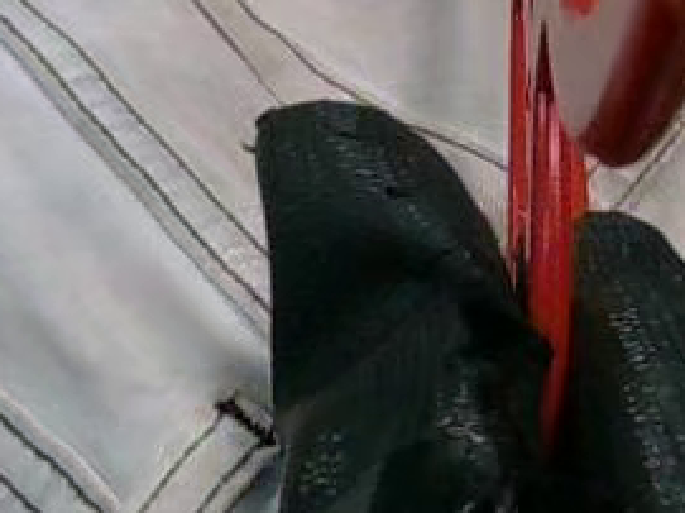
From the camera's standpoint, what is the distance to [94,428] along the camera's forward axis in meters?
0.143

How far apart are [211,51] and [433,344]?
129 millimetres

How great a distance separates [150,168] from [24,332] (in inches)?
1.19

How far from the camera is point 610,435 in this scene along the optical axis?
6.6cm

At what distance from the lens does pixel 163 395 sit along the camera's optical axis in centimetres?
14.1

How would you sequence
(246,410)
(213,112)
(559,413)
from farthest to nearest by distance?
(213,112) → (246,410) → (559,413)

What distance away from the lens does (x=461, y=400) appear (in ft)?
0.200

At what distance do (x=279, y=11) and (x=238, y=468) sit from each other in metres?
0.097

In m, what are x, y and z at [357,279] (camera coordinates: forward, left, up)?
(0.073, -0.001, -0.002)

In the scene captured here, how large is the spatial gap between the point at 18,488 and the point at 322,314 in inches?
3.35

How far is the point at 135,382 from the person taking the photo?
143 millimetres

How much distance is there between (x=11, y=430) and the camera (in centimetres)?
14.7

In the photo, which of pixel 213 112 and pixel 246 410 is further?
pixel 213 112

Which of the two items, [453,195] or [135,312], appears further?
[135,312]

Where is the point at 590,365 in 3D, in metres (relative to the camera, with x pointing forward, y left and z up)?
(0.071, -0.017, -0.008)

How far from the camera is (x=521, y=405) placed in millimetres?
64

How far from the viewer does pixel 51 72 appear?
0.573 feet

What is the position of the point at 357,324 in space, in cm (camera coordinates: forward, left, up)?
(7.1, -0.1, -0.5)

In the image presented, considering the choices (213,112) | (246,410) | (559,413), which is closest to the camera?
(559,413)

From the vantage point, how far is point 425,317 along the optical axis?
6.8 centimetres

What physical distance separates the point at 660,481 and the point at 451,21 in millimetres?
138
